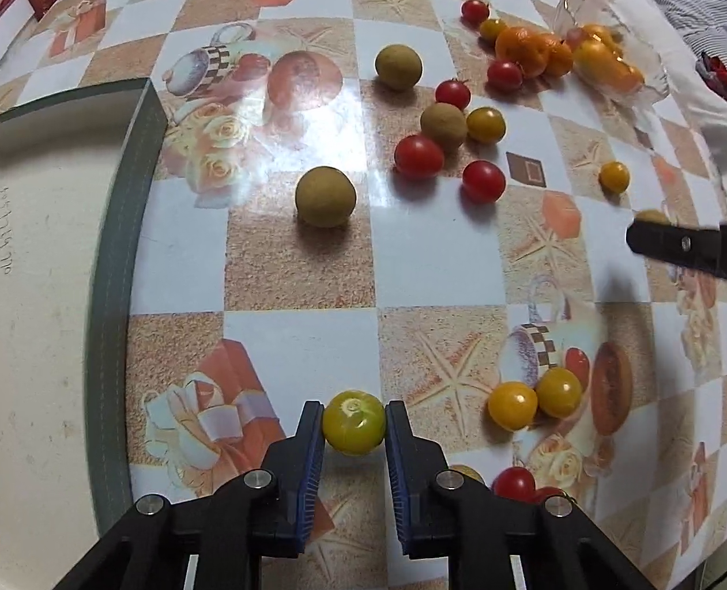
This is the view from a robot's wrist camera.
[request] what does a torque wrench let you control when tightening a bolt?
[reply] how much torque is applied
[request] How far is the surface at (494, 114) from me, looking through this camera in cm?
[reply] It's about 16.4 centimeters away.
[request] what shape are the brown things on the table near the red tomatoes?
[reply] round, like balls
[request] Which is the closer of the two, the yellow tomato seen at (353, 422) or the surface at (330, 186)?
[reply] It's the yellow tomato seen at (353, 422).
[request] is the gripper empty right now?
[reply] no, it's holding something
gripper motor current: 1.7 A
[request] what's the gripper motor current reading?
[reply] The gripper motor current is 1.7 A.
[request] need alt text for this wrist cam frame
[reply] A robot gripper holds a small yellow-green tomato above a checked tablecloth scattered with small round produce.
